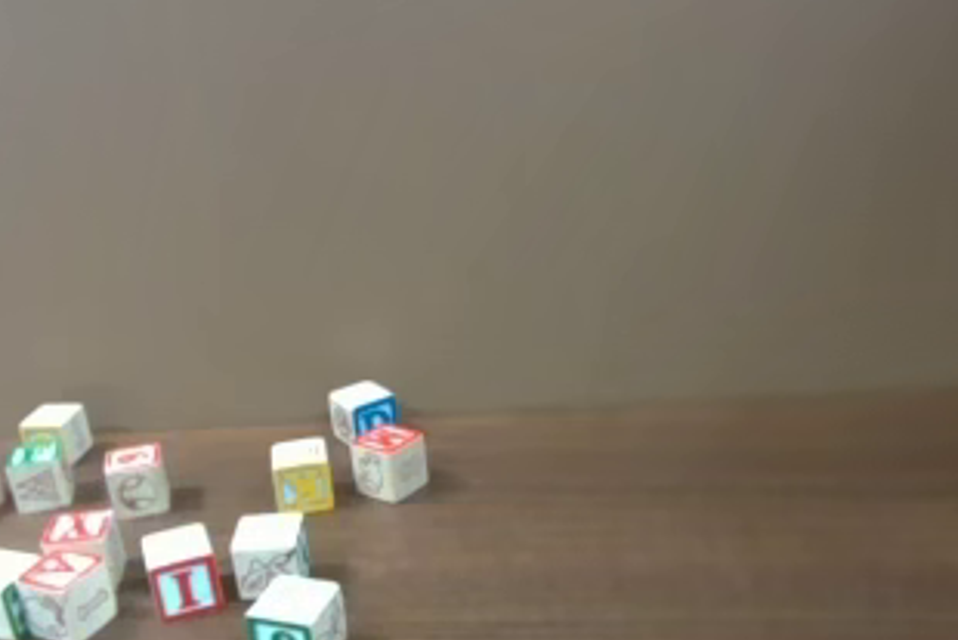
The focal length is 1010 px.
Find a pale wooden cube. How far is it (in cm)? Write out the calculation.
Pixel: (66, 582)
Edges: (23, 599), (112, 599)
Apparent span = 112 - 23 = 89 px
Physical span: about 3.8 cm
Depth = focal length * physical span / apparent span = 1010 * 3.8 / 89 = 43.1 cm
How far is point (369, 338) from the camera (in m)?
0.63
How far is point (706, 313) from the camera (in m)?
0.60
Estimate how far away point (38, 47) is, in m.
0.57
